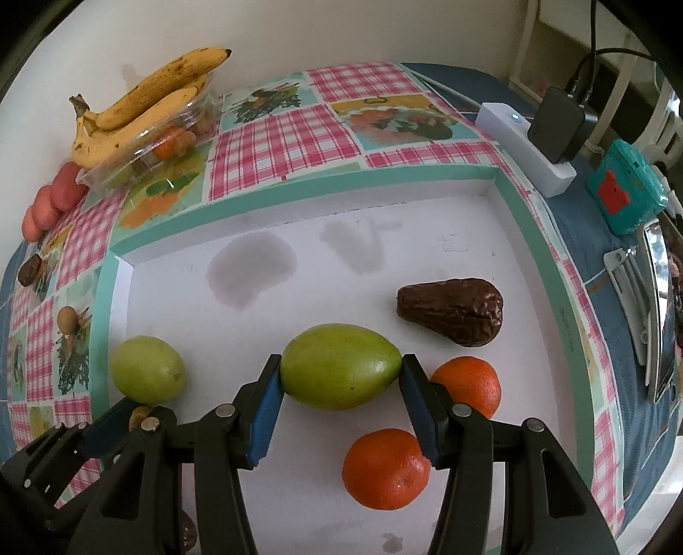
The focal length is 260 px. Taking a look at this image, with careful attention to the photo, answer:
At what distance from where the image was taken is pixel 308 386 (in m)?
0.098

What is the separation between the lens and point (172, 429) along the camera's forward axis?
0.067m

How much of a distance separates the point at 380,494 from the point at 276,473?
0.198 ft

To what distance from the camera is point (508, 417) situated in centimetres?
11.3

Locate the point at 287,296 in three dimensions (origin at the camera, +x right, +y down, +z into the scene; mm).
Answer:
(-30, 2, 146)

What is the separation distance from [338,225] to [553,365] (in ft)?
0.536

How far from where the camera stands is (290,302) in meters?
0.145

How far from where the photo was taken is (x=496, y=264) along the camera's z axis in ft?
0.476

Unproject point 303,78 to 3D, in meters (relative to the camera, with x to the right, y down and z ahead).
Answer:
(-0.049, -0.287, 0.261)

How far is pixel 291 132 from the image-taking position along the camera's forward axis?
0.204 metres

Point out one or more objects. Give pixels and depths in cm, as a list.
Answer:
- oval green fruit (340,366): 9.7 cm

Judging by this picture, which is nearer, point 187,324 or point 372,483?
point 372,483

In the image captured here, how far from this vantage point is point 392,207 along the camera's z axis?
0.163m

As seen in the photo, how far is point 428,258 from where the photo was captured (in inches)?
5.87

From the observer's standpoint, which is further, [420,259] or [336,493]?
[420,259]

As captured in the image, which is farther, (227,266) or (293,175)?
(293,175)

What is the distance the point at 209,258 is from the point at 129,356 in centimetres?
8.4

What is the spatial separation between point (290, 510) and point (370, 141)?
0.841 feet
